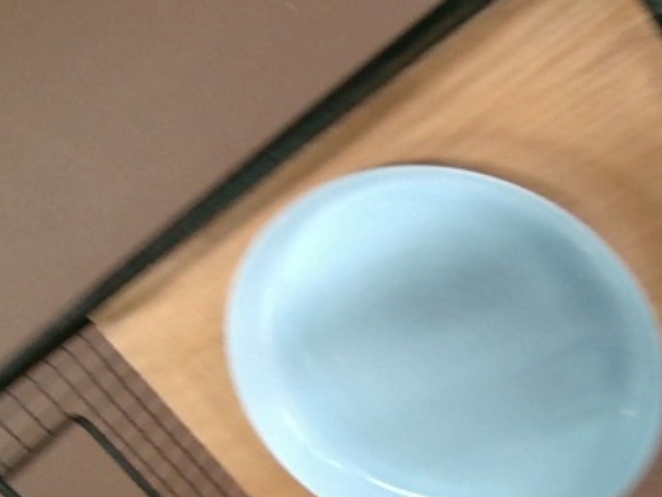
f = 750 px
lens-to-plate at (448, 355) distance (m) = 0.31
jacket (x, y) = No jacket in view.
